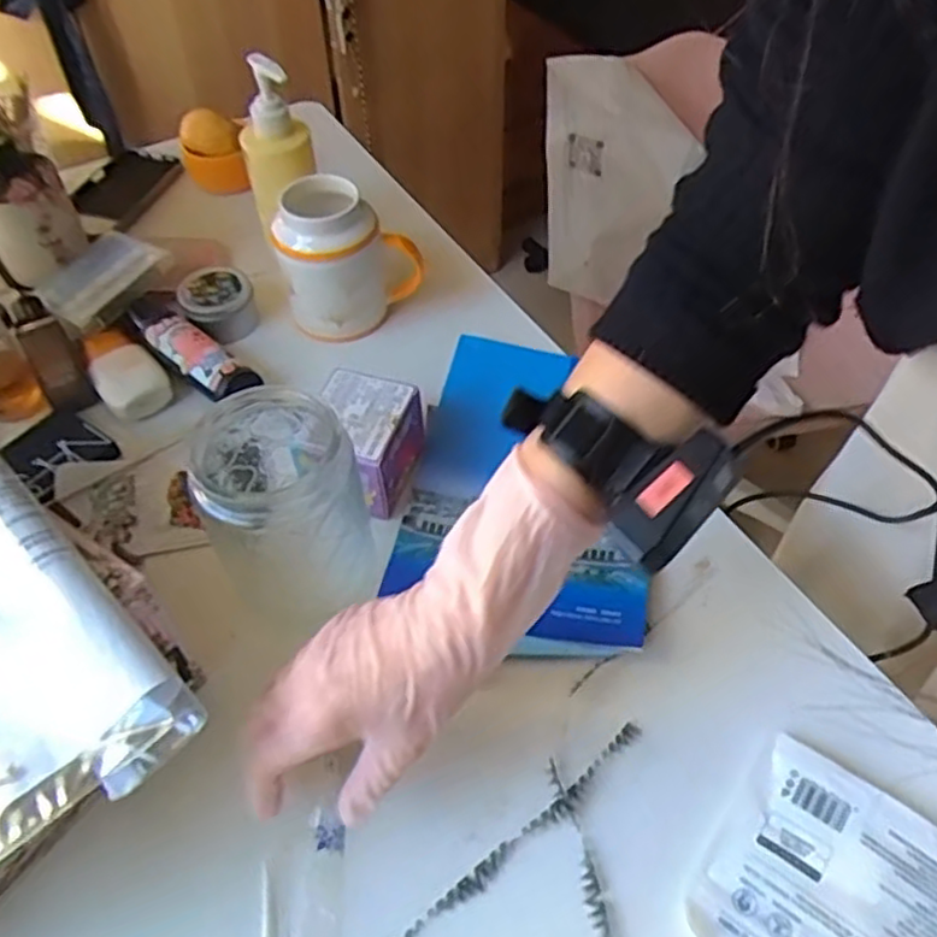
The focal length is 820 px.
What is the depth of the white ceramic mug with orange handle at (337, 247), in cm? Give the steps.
Edge pixels: (287, 187), (401, 302)
Real span ≈ 13.4 cm
Span in the image = √((401 - 287)² + (302 - 187)²) = 162 px
Distance = focal length × real span / span in the image = 820 × 13.4 / 162 = 67.8 cm
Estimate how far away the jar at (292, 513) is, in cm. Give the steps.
Edge pixels: (230, 395), (339, 612)
Real span ≈ 15.0 cm
Span in the image = √((339 - 230)² + (612 - 395)²) = 243 px
Distance = focal length × real span / span in the image = 820 × 15.0 / 243 = 50.6 cm
